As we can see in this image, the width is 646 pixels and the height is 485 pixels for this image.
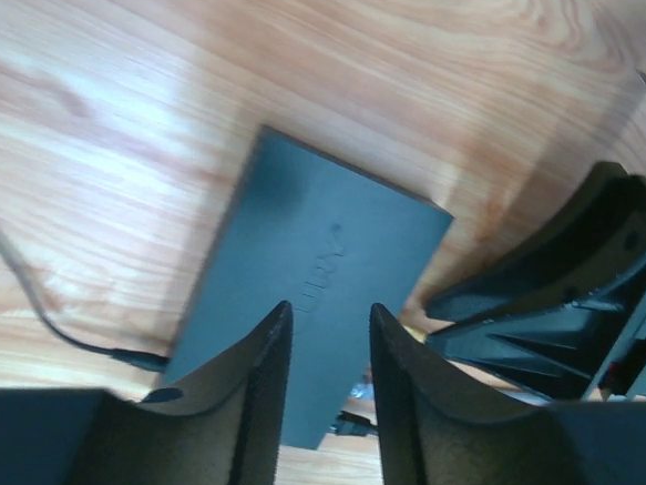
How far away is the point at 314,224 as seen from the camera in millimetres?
193

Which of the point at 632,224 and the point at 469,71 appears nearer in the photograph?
the point at 632,224

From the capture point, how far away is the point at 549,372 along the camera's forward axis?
21.4cm

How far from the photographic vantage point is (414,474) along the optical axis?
7.2 cm

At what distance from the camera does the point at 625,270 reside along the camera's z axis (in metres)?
0.17

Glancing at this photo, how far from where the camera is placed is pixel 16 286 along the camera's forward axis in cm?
19.9

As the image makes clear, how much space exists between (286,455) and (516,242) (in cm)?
20.2

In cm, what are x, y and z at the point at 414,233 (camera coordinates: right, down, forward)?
(4.4, -0.4, 20.6)

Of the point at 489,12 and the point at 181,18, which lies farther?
the point at 489,12

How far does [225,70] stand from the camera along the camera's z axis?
18.3cm

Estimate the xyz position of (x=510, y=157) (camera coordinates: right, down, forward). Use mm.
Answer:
(100, -46, 229)

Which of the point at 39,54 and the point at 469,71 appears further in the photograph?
the point at 469,71

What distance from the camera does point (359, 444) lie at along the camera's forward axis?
0.976 feet

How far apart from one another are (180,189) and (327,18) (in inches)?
3.85

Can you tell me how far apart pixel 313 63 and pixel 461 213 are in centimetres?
11.3

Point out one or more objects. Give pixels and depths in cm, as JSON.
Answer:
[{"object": "switch", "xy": [315, 262], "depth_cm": 20.1}]

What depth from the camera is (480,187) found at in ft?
0.76

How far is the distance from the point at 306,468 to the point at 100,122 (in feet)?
0.82
